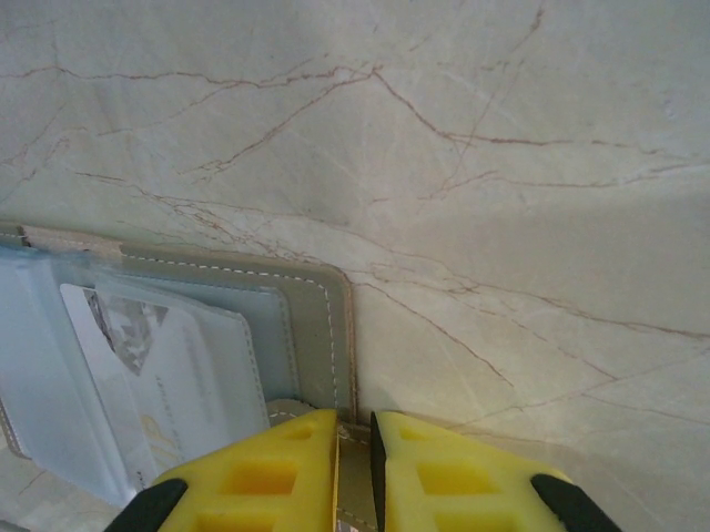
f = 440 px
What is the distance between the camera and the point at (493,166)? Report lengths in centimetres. 6.6 centimetres
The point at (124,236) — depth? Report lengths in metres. 0.110 metres
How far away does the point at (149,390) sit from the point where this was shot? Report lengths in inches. 4.5 inches
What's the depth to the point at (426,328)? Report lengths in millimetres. 81 millimetres
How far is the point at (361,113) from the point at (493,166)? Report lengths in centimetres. 2.3 centimetres
